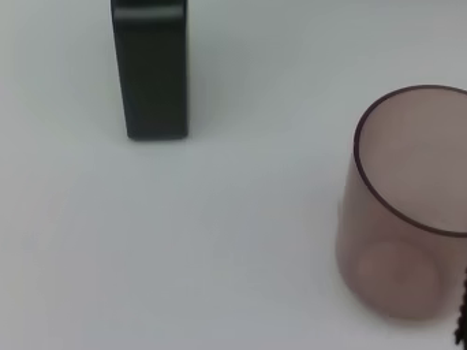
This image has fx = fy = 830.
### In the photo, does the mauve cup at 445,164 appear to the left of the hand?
no

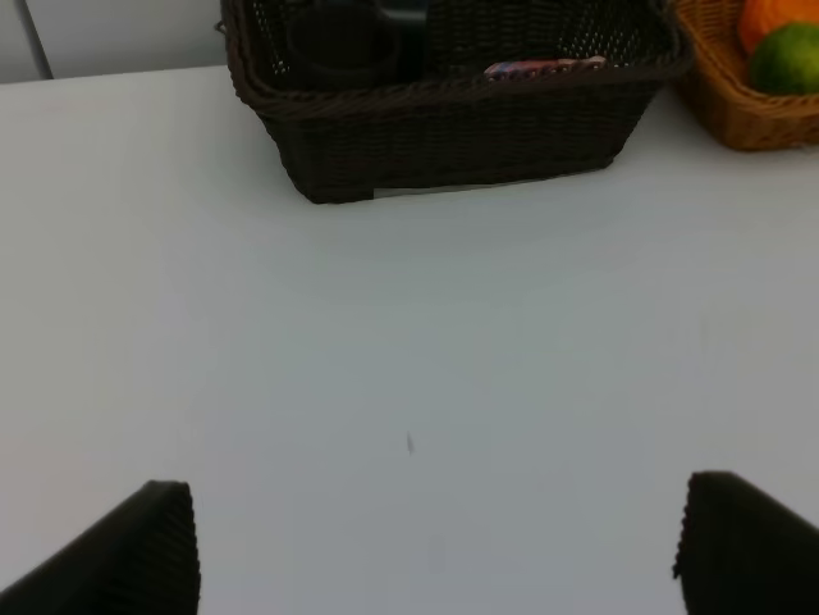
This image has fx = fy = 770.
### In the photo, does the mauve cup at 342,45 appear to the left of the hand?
yes

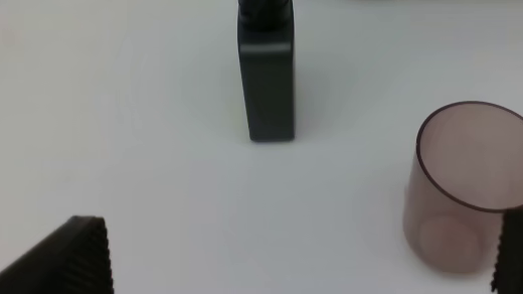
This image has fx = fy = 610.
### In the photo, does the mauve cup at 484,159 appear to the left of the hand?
no

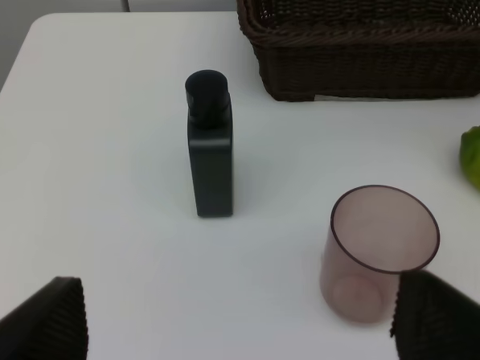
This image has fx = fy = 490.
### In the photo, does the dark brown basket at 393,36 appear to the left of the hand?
no

